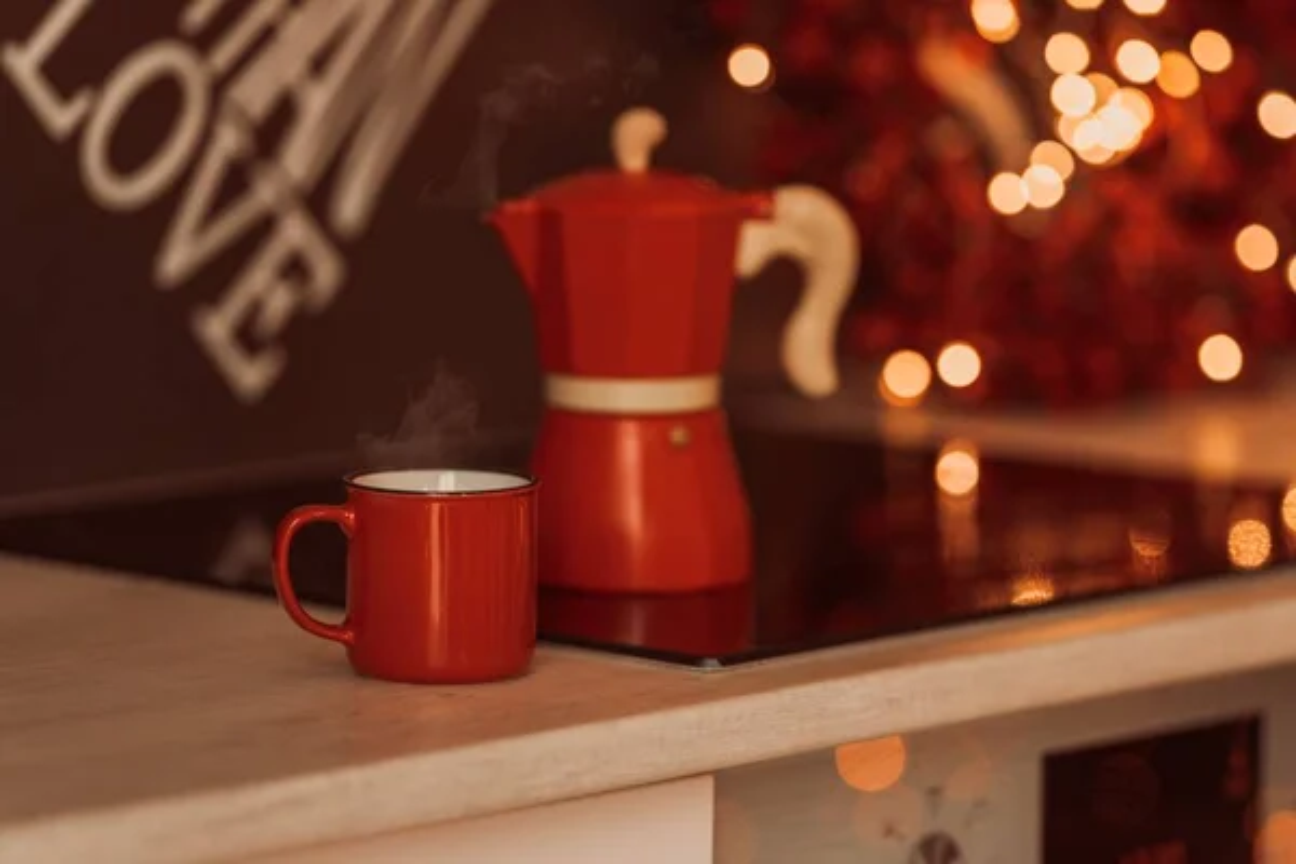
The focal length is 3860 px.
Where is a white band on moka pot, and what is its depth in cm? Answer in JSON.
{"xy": [631, 394], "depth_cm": 181.0}
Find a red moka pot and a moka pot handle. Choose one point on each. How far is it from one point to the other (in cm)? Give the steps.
Red moka pot: pixel (659, 359), depth ≈ 180.7 cm
Moka pot handle: pixel (821, 268), depth ≈ 189.8 cm
Difference across the image ≈ 9.2 cm
Depth difference = 189.8 - 180.7 = 9.1 cm
Distance = √(difference across the image² + depth difference²) = √(9.2² + 9.1²) = 12.9 cm
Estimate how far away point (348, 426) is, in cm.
219.2
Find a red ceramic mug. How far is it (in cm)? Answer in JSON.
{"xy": [430, 575], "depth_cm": 159.6}
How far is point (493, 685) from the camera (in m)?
1.603
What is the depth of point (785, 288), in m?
2.460
